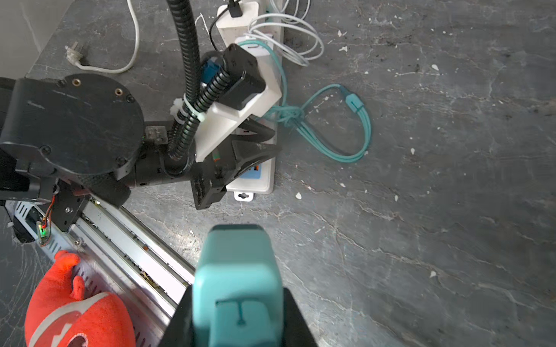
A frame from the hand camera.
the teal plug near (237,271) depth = 75mm
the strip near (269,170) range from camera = 324mm
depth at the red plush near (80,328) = 279mm
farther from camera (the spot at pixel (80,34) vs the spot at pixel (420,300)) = The spot at pixel (80,34)
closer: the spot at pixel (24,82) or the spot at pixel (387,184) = The spot at pixel (24,82)
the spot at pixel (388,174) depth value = 331mm
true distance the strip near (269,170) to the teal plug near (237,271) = 252mm
